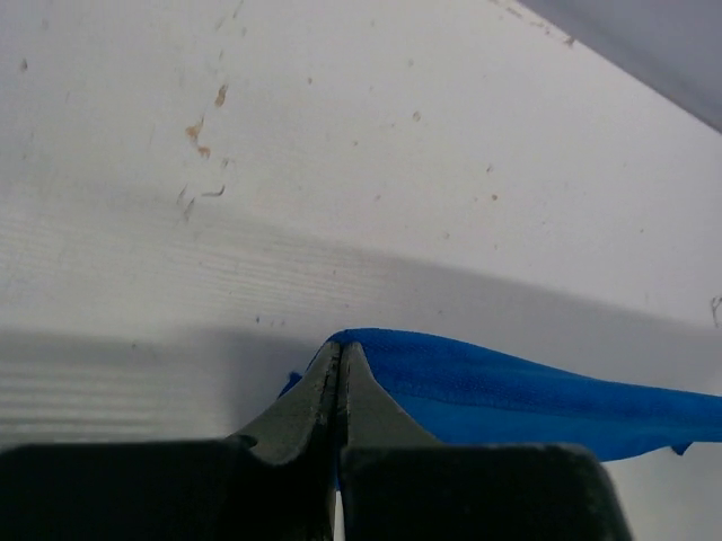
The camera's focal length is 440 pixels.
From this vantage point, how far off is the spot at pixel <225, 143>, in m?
0.298 m.

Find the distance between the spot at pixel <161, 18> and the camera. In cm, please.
28.1 cm.

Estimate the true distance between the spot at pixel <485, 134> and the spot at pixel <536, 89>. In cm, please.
9.4 cm.

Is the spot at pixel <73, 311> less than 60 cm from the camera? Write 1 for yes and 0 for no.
1

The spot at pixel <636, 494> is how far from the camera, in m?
0.517 m.

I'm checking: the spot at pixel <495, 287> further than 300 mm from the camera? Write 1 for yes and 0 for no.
1

